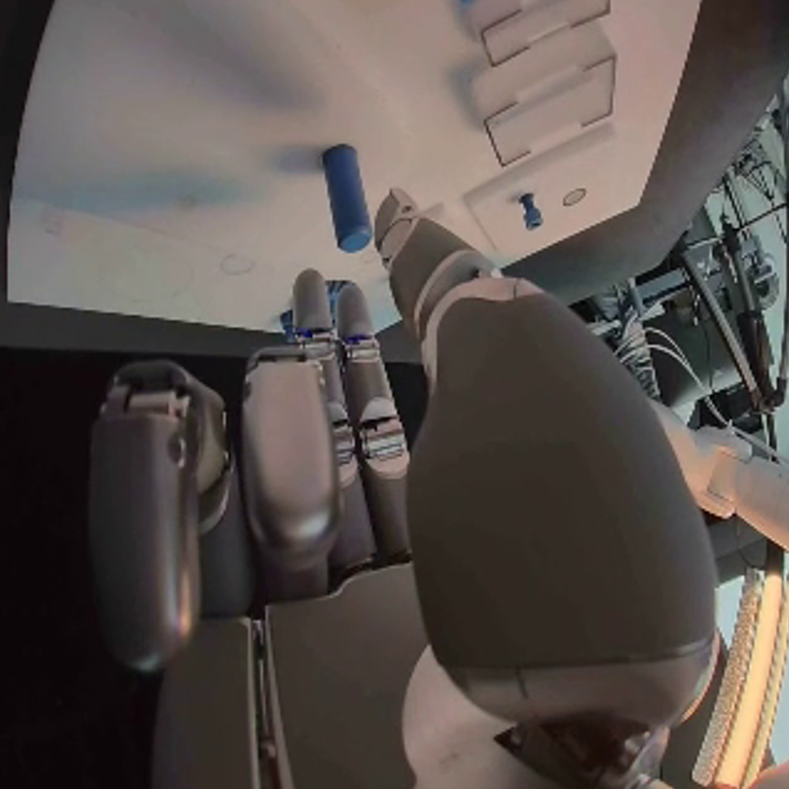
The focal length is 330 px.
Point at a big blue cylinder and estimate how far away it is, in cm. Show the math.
Pixel: (351, 217)
Endpoints: (337, 148), (357, 248)
Span in the image = √((357 − 337)² + (248 − 148)²) = 102 px
Real span ≈ 4.2 cm
Depth = focal length × real span ÷ span in the image = 330 × 4.2 ÷ 102 = 13.6 cm
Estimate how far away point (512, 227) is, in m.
0.274
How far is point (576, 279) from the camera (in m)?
0.533
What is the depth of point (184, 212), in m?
0.137
